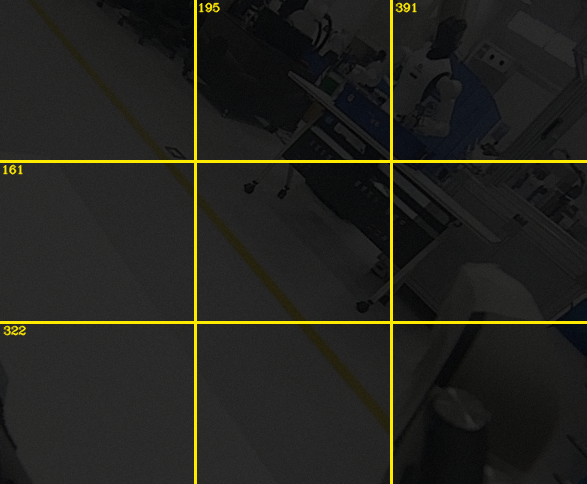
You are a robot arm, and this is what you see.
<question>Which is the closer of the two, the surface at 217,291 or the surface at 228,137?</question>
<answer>surface at 217,291</answer>
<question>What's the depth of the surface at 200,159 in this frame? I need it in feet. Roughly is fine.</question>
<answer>10</answer>
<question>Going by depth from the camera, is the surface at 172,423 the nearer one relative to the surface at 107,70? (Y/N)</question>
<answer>Y</answer>
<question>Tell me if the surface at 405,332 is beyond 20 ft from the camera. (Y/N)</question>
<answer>N</answer>
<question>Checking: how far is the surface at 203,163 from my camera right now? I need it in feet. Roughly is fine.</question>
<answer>10</answer>
